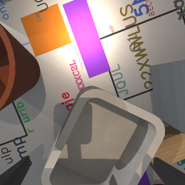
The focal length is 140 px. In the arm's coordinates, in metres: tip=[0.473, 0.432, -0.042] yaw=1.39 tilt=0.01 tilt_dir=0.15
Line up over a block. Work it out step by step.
Block: at (175, 146)
Where the gripper would land: (87, 134)
Offset right in the image: about 0.085 m
Offset up in the image: about -0.004 m
Image right, in the arm's axes = (cos(yaw), sin(yaw)) = (cos(1.39), sin(1.39)) = (0.180, 0.984)
Image up, in the arm's axes = (-sin(yaw), cos(yaw)) = (-0.984, 0.180)
Move = offset right * image right + offset up * image up = 0.085 * (0.180, 0.984) + (-0.004) * (-0.984, 0.180) = (0.019, 0.083) m
Target = tip + move = (0.473, 0.432) + (0.019, 0.083) = (0.492, 0.515) m
Length of the move = sqrt(0.019^2 + 0.083^2) = 0.085 m
Lined up already (within 0.02 m)? 0.085 >= 0.02, so no
